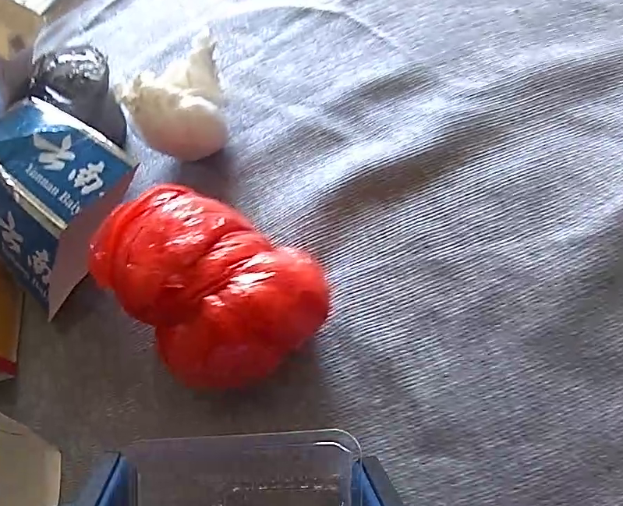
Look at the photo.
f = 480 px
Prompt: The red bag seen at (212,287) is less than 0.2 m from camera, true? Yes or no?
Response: Yes.

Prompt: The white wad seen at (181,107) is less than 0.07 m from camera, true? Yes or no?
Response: No.

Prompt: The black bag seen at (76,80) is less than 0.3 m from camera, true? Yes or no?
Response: Yes.

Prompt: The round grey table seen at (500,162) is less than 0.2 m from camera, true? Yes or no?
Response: Yes.

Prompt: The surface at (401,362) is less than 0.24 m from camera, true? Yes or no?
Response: Yes.

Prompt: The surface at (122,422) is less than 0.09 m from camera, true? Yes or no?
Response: No.

